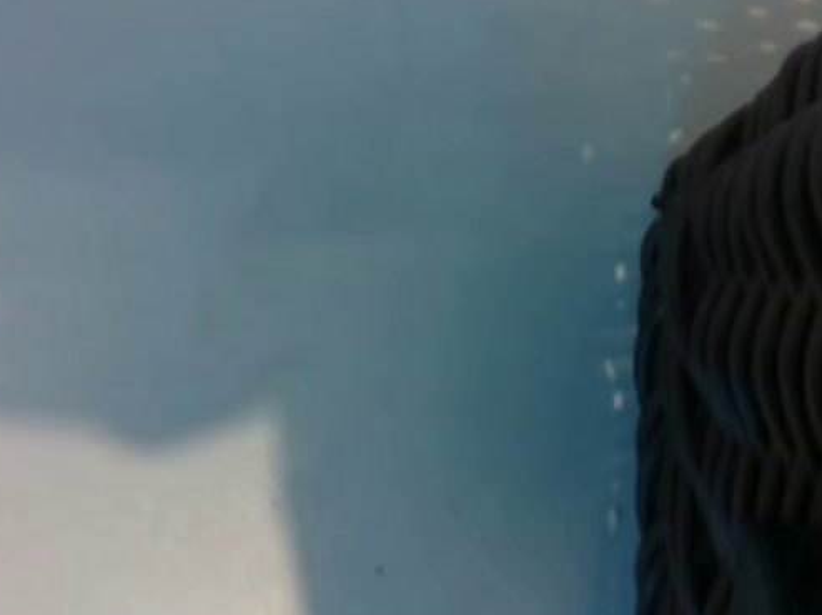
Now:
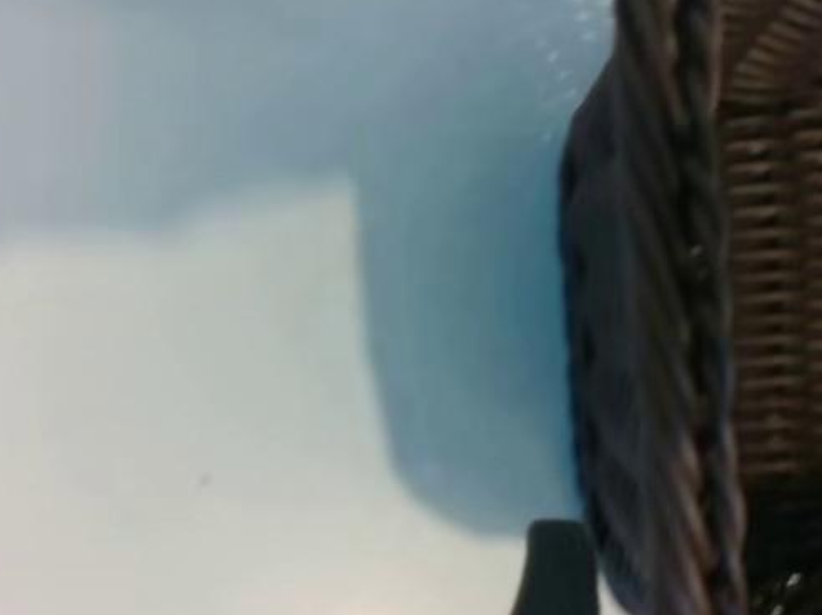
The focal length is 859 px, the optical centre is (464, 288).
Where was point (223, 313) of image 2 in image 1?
[117, 490]
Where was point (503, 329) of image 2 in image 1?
[545, 485]
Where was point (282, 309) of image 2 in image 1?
[215, 478]
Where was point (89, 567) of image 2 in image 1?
out of view
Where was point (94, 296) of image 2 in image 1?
out of view
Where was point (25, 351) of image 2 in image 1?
out of view
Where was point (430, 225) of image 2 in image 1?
[453, 337]
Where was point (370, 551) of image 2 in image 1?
out of view
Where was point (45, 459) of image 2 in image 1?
out of view
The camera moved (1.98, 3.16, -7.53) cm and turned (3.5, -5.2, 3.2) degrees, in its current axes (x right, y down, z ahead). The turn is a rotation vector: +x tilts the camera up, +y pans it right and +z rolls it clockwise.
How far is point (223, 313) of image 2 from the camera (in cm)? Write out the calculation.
Match in image 1: (117, 490)
Lens distortion: small
Corrected for the turn = (117, 490) rotated by (-3.5, 5.2, -3.2) degrees = (213, 556)
Parallax in y = 556 − 313 = 243 px
Pixels from centre = 556 − 288 = 268 px
Depth = (focal length × move down − pixels from centre × move ahead) ÷ parallax = (859 × 3.16 − 268 × (-7.53)) ÷ 243 = (2714.44 − (-2018.04)) ÷ 243 = 4732.48 ÷ 243 = 19.5 cm
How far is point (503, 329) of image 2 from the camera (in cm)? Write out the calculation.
Match in image 1: (545, 485)
Lens distortion: small
Corrected for the turn = (545, 485) rotated by (-3.5, 5.2, -3.2) degrees = (639, 537)
Parallax in y = 537 − 329 = 208 px
Pixels from centre = 537 − 288 = 249 px
Depth = (focal length × move down − pixels from centre × move ahead) ÷ parallax = (859 × 3.16 − 249 × (-7.53)) ÷ 208 = (2714.44 − (-1874.97)) ÷ 208 = 4589.41 ÷ 208 = 22.1 cm
